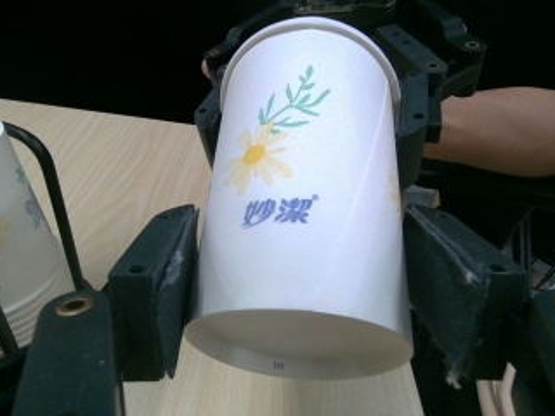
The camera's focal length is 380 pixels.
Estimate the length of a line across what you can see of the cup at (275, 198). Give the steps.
Actual span ≈ 4.2 cm
Edge pixels: (208, 198), (399, 198)
Apparent span = 399 - 208 = 191 px
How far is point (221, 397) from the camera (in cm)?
22.4
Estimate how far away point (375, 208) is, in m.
0.07
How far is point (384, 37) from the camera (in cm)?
15.8
